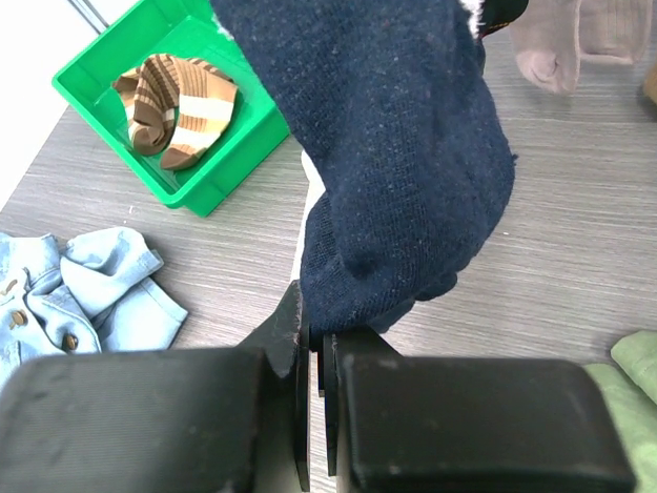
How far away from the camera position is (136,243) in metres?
0.446

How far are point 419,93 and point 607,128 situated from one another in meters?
0.403

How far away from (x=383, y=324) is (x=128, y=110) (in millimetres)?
617

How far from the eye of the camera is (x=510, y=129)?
41.1 cm

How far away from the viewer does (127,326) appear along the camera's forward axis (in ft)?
1.397

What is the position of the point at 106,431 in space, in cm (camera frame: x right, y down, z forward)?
(-1.7, 1.4, 3.1)

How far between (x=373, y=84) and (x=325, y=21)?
0.50 inches

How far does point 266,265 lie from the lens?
42.8 centimetres

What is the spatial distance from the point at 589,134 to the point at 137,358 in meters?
0.454

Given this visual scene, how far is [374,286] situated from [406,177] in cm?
2.3

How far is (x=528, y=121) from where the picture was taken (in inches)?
16.12

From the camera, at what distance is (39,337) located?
1.356ft

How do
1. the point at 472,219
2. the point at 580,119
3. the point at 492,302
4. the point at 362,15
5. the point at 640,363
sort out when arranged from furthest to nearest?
the point at 580,119 > the point at 492,302 > the point at 640,363 > the point at 472,219 > the point at 362,15

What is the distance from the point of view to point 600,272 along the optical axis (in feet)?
1.093

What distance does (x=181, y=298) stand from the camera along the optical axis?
17.42 inches

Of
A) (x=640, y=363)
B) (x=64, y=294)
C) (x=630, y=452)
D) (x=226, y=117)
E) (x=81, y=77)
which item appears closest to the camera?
(x=630, y=452)

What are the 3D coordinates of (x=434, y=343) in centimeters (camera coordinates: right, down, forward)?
(9.0, 8.2, 34.8)

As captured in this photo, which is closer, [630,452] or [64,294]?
[630,452]

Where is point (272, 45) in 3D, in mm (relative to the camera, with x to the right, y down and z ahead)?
(-9, -33, 67)

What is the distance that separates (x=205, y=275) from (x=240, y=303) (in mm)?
57

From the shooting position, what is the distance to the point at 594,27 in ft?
1.146

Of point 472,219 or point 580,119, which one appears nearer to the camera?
point 472,219

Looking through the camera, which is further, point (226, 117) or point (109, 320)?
point (226, 117)
